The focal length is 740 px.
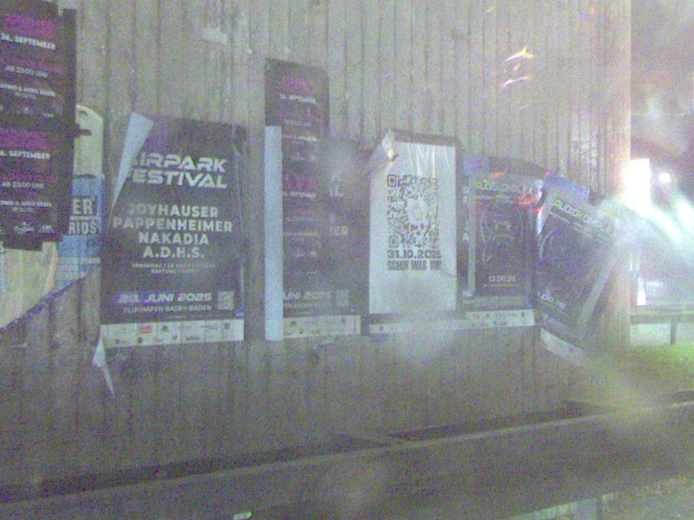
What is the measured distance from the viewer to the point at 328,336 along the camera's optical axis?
3272mm

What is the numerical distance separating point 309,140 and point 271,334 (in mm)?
825

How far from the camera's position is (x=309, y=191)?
127 inches

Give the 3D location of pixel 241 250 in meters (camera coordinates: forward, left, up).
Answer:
(2.99, 0.43, 0.04)

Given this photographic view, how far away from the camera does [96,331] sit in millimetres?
2601

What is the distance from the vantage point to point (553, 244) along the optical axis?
4.06 meters

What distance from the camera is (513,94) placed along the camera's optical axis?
13.2ft

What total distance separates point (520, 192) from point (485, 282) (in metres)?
0.51

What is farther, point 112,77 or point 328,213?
point 328,213

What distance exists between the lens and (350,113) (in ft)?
11.0

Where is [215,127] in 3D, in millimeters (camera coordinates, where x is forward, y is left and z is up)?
(2897, 523, 502)

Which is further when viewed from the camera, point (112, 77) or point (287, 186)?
point (287, 186)

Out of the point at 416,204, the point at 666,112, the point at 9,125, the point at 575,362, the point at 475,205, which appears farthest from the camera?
the point at 666,112

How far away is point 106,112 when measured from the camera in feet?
8.58

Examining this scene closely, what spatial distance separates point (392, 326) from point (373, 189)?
613 mm

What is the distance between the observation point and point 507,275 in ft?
13.2

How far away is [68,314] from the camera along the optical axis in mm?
2542

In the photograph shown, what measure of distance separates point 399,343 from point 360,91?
1.13 metres

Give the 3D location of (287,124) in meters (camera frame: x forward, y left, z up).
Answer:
(3.14, 0.26, 0.55)

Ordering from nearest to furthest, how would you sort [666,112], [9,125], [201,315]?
[9,125]
[201,315]
[666,112]

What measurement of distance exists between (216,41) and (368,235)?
3.54 ft

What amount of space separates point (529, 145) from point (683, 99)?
4711 cm
